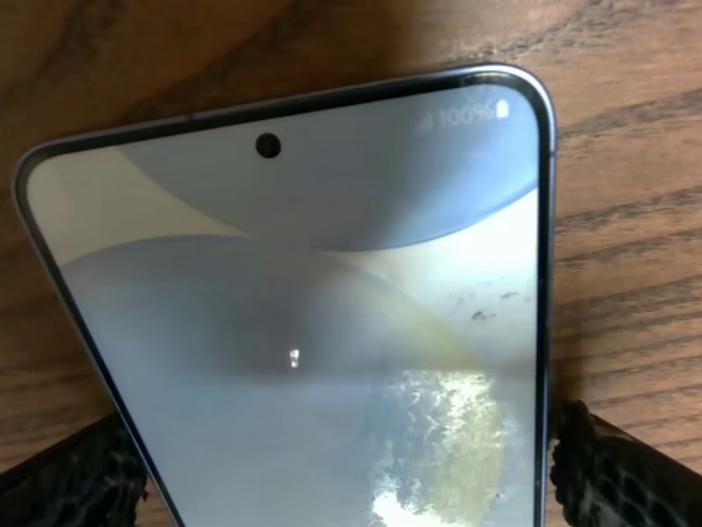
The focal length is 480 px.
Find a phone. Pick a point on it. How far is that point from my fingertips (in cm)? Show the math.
Where the fingertips would meet: at (352, 433), depth ≈ 9.5 cm
Phone: at (291, 242), depth ≈ 7.5 cm
Forward = object depth - fingertip depth = 7.5 - 9.5 = -2.0 cm
Right of the fingertips ≈ -0.9 cm
Down from the fingertips ≈ -3.7 cm
Total distance = √(forward² + right² + down²) = √((-2.0)² + (-0.9)² + (-3.7)²) = 4.3 cm
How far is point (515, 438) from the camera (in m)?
0.09
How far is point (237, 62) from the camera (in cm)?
6.7
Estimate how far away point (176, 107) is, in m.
0.07
